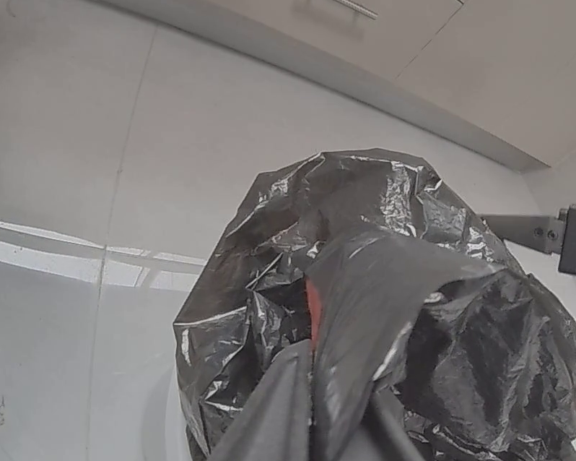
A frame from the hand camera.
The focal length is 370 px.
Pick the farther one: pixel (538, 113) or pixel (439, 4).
pixel (538, 113)
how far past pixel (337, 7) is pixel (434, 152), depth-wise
35.3 cm
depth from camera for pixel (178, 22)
62.8 cm
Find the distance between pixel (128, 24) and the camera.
58.2 cm
